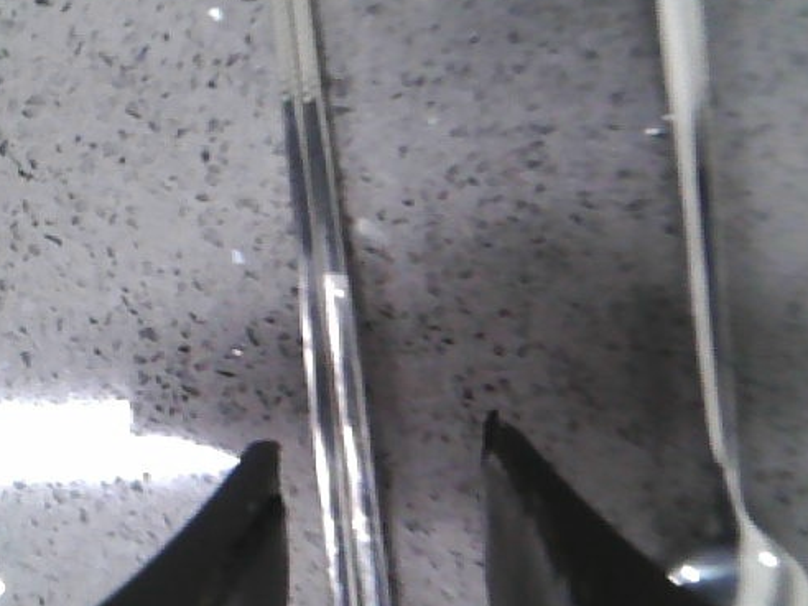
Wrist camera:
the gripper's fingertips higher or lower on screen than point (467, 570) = higher
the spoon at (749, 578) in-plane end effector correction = 7.6 cm to the right, then 4.9 cm down
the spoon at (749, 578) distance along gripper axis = 4.1 cm
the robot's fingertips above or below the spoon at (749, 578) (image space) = above
